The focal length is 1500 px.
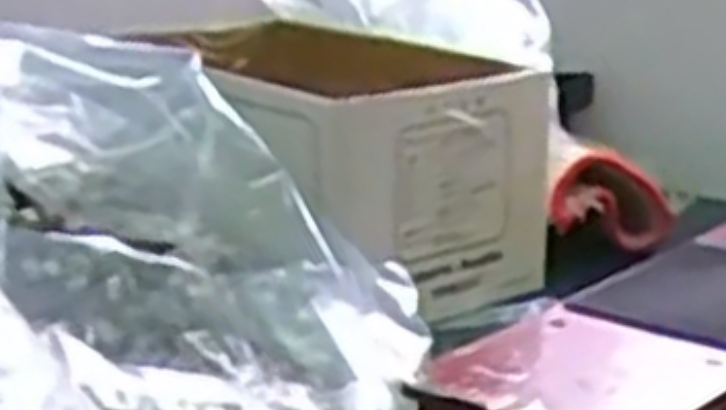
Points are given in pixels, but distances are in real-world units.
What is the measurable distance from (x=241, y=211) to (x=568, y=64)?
0.295 m

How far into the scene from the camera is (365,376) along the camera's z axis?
1.561ft

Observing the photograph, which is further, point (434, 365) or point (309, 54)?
point (309, 54)

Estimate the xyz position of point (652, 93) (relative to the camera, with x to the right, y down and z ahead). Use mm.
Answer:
(163, -62, 844)

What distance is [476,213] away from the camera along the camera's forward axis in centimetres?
59.9

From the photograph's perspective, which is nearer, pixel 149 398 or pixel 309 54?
pixel 149 398

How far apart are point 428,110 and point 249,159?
7.0cm

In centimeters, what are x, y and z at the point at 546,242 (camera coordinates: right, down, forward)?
(7.7, 1.6, 63.3)

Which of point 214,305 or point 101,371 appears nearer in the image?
point 101,371

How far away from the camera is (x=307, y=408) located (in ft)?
1.416

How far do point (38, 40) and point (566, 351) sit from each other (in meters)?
0.213

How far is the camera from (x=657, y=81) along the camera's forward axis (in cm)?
84.1

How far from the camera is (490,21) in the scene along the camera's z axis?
2.428 ft

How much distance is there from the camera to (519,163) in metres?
0.610

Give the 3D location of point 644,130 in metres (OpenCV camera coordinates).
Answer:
(0.160, -0.042, 0.854)

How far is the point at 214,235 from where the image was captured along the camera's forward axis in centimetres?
55.2

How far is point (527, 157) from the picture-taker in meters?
0.614

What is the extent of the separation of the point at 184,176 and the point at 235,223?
0.083ft

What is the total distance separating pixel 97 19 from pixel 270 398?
41.3 cm

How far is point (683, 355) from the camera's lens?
49.3 centimetres

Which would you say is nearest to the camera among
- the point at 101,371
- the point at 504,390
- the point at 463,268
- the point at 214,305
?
the point at 101,371

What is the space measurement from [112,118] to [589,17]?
1.028 feet

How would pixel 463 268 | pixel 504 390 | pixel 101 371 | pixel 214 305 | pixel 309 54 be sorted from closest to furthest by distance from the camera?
1. pixel 101 371
2. pixel 504 390
3. pixel 214 305
4. pixel 463 268
5. pixel 309 54
